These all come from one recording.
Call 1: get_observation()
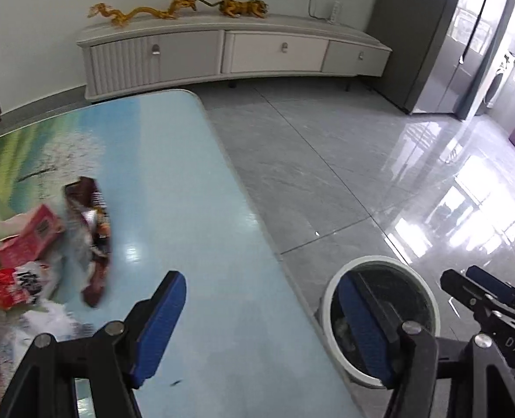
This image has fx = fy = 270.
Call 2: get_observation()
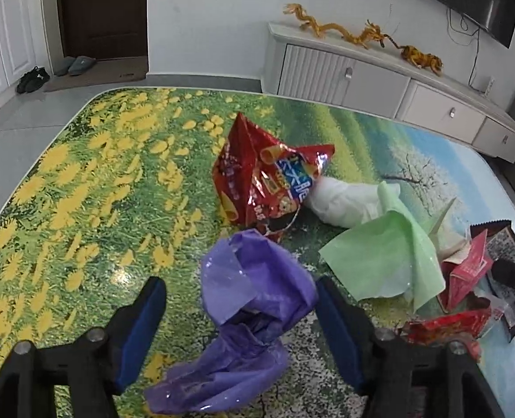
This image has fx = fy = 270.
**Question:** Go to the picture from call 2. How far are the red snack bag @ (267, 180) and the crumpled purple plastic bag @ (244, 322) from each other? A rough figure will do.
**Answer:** About 82 mm.

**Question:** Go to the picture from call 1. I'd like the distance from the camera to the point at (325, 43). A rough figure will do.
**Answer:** About 1220 mm from the camera.

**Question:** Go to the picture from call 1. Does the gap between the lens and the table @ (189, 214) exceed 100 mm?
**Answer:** Yes

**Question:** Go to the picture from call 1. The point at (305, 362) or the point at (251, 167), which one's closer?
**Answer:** Closer: the point at (305, 362)

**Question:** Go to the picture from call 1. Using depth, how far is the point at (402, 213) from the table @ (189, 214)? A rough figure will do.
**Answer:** Best guess: 961 mm.

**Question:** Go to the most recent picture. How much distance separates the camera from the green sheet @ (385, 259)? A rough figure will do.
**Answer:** Around 147 mm.

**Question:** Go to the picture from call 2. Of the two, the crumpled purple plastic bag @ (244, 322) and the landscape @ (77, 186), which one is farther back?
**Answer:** The landscape sits farther back.

